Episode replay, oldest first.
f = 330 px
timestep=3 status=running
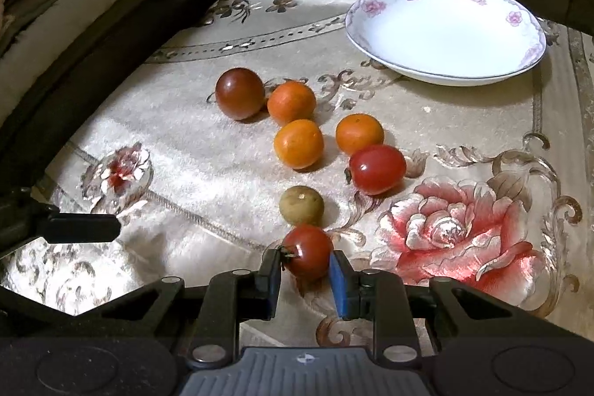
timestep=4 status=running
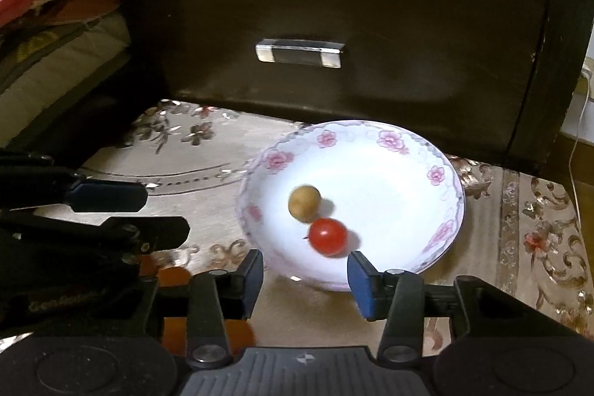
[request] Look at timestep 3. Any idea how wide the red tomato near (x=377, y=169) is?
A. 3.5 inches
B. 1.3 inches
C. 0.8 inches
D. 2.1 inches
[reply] B
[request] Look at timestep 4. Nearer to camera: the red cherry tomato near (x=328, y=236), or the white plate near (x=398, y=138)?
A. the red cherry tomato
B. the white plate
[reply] A
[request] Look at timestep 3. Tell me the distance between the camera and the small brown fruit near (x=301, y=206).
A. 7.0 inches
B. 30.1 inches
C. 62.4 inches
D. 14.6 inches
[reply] A
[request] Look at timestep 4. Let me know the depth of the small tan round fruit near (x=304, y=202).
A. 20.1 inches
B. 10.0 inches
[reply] B
